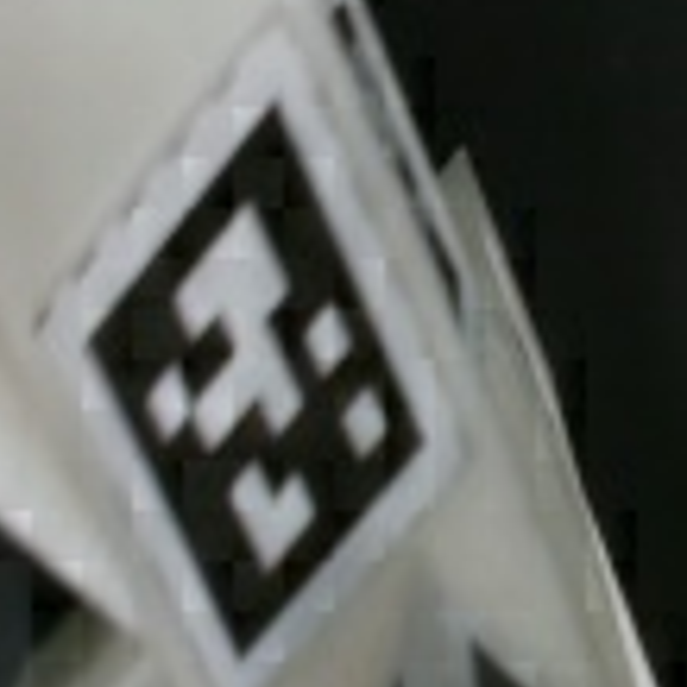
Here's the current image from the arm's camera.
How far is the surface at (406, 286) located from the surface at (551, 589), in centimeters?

2.0 centimeters

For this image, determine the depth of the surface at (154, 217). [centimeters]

8.2 centimeters

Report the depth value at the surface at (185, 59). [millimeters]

80 millimeters

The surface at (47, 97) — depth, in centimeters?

8.1 centimeters

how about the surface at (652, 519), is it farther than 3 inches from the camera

Yes

